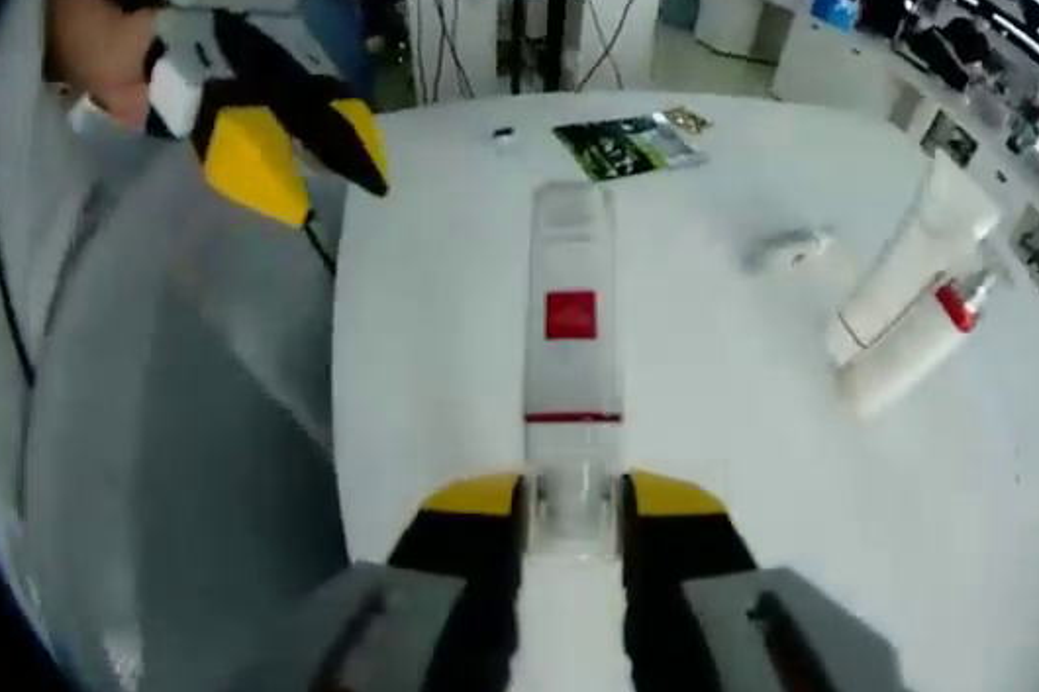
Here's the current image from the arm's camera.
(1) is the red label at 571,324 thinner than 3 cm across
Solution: yep
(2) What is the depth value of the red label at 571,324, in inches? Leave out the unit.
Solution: 4.6
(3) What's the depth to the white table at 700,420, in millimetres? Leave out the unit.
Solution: 255
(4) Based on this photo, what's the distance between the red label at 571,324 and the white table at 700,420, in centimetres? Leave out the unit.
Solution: 18.0
